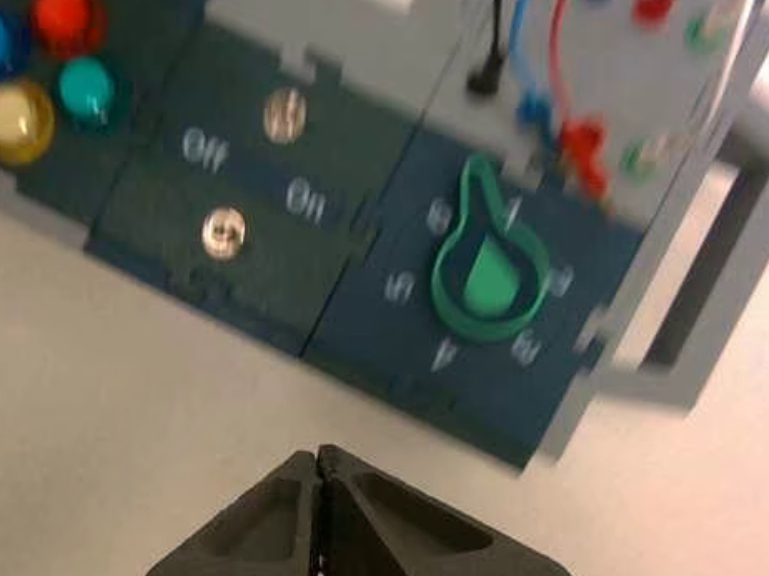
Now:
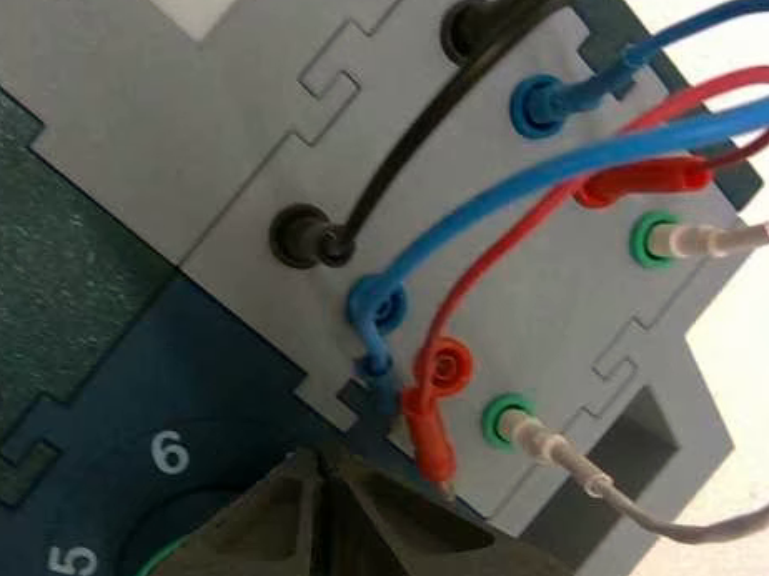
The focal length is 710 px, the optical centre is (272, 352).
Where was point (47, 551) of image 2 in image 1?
[385, 279]
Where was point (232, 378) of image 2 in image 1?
[464, 166]
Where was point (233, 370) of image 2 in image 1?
[464, 162]
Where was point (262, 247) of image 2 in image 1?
[463, 94]
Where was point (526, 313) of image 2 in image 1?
[631, 93]
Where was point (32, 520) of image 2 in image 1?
[374, 263]
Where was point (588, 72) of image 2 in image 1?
out of view
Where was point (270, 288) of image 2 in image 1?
[473, 114]
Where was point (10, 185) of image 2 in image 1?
[334, 96]
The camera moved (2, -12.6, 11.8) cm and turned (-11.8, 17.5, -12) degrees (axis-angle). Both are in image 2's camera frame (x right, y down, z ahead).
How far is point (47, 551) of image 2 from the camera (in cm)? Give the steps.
In image 1: (385, 279)
Lens distortion: small
With the camera's turn undone = (385, 279) rotated by (11.8, -17.5, 12) degrees = (197, 130)
Disparity in y = 130 - 551 = -421 px
Pixels from centre = 130 - 352 = -222 px
Depth = (focal length * move down - pixels from centre * move ahead) / disparity = (710 * (-12.6) - (-222) * 11.8) / (-421) = (-8946 - (-2619.6)) / (-421) = -6326.4 / (-421) = 15.0 cm
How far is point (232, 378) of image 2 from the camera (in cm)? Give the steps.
In image 1: (464, 166)
Lens distortion: small
With the camera's turn undone = (464, 166) rotated by (11.8, -17.5, 12) degrees = (300, 35)
Disparity in y = 35 - 378 = -343 px
Pixels from centre = 35 - 352 = -317 px
Depth = (focal length * move down - pixels from centre * move ahead) / disparity = (710 * (-12.6) - (-317) * 11.8) / (-343) = (-8946 - (-3740.6)) / (-343) = -5205.4 / (-343) = 15.2 cm
